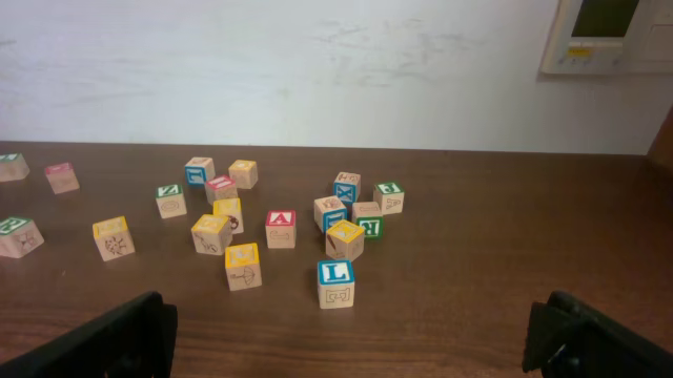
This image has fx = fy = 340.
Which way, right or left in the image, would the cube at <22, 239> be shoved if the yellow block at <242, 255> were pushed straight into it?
left
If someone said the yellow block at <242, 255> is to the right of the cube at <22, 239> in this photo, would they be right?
yes
